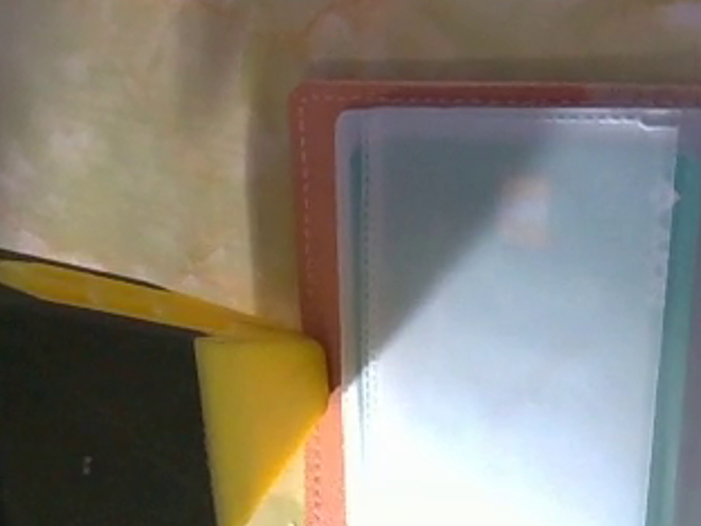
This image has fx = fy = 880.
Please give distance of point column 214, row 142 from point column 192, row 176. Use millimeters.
10 millimetres.
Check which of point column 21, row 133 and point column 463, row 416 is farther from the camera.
Point column 21, row 133.
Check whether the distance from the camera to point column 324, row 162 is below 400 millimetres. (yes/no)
Yes.
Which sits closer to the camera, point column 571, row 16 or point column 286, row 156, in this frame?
Point column 571, row 16.
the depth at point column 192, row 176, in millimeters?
190 millimetres.
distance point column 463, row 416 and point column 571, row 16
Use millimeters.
69 millimetres.
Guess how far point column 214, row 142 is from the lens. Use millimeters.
185 millimetres.
